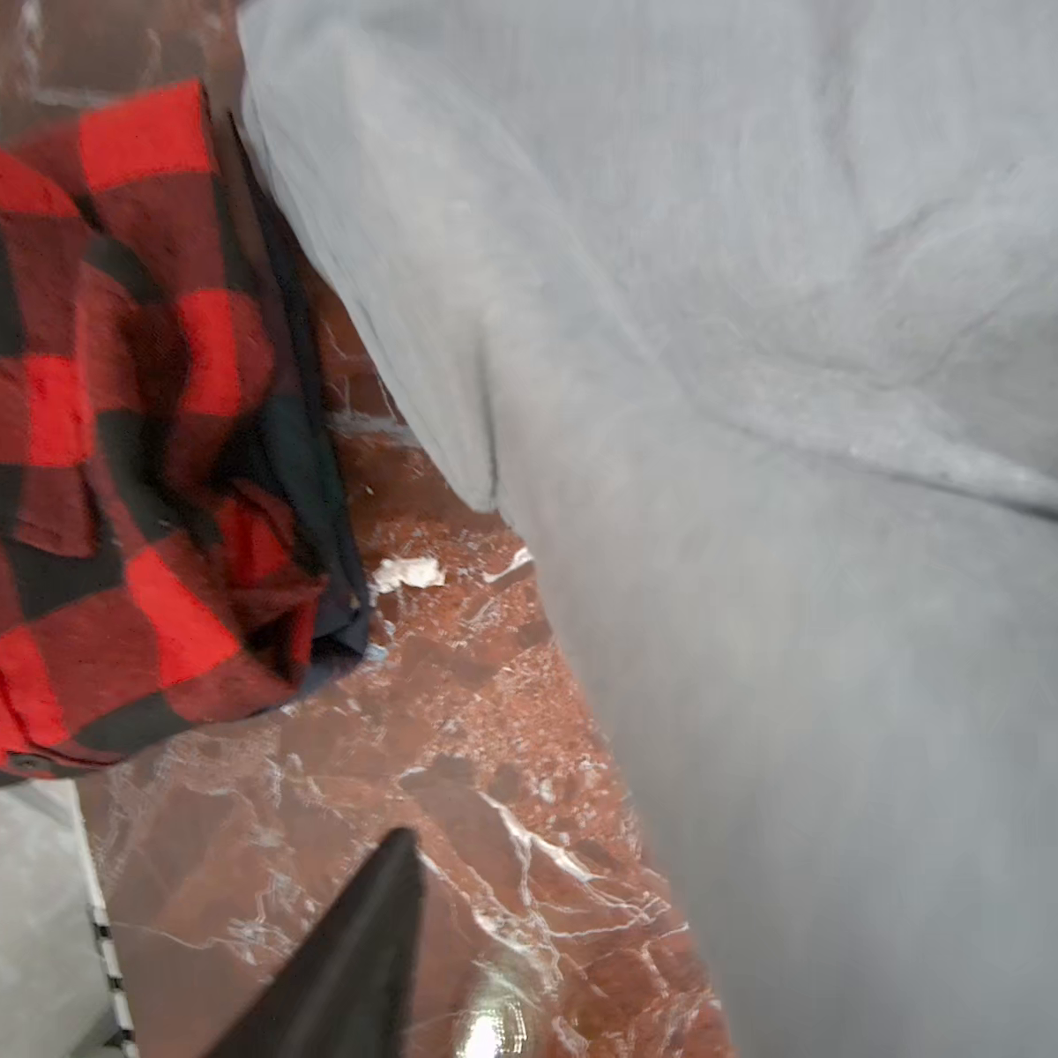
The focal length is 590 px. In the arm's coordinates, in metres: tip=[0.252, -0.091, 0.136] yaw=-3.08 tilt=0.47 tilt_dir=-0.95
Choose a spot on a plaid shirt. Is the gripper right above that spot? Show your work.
Plaid shirt: pixel (31, 585)
Spot straight below the gripper: (667, 651)
Offset right in the picture ≈ -0.202 m
Offset up in the picture ≈ 0.026 m
Picture right, in the arm's axes = (cos(yaw), sin(yaw)) = (cos(-3.08), sin(-3.08)) = (-0.998, -0.062)
Picture up, in the arm's axes = (-sin(yaw), cos(yaw)) = (0.062, -0.998)
Move = offset right × picture right + offset up × picture up = -0.202 × (-0.998, -0.062) + 0.026 × (0.062, -0.998) = (0.203, -0.013) m
New position = tip + move = (0.252, -0.091) + (0.203, -0.013) = (0.455, -0.104) m
Length of the move = √(0.203² + (-0.013)²) = 0.203 m
Lined up (within 0.02 m)? 0.203 ≥ 0.02, so no
